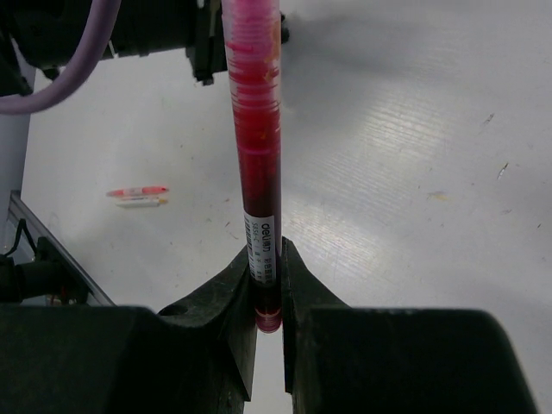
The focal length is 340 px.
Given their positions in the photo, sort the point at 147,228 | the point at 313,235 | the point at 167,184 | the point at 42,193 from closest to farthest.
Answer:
the point at 313,235, the point at 167,184, the point at 147,228, the point at 42,193

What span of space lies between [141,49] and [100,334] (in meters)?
0.262

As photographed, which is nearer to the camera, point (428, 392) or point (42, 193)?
point (428, 392)

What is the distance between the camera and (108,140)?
1.743 feet

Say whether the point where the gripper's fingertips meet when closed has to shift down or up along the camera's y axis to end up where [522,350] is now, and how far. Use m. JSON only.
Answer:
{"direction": "down", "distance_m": 0.080}

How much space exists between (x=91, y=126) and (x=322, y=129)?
437 millimetres

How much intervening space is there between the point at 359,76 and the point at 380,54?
2.4 centimetres

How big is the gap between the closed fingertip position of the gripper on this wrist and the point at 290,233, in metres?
0.187

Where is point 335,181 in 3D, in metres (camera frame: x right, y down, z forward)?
(0.047, -0.022, 0.306)

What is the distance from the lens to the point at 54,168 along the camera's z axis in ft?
2.130

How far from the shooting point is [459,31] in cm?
24.5

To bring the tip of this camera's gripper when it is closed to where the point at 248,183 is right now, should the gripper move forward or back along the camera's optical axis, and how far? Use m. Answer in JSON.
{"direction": "back", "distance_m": 0.071}

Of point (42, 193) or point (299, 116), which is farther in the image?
point (42, 193)

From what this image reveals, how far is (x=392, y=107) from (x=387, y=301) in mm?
159

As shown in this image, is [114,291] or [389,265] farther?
[114,291]

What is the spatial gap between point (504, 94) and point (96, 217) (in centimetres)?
57.6

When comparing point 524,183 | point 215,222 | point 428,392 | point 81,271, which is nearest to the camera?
point 428,392

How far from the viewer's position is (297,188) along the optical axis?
0.329 meters

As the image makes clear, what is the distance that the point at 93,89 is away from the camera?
0.554 metres

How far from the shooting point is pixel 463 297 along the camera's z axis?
0.248 metres

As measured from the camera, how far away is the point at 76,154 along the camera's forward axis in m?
0.594

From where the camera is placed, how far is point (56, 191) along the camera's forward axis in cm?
64.8

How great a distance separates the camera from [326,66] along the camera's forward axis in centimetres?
30.7

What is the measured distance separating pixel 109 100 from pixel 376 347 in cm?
59.5

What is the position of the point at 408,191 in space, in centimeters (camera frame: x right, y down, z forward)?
(9.9, -1.1, 26.9)

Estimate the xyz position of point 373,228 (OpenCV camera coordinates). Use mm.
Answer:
(76, 19, 286)

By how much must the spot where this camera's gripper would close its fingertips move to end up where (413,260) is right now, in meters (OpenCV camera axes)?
(0.109, 0.025, 0.119)
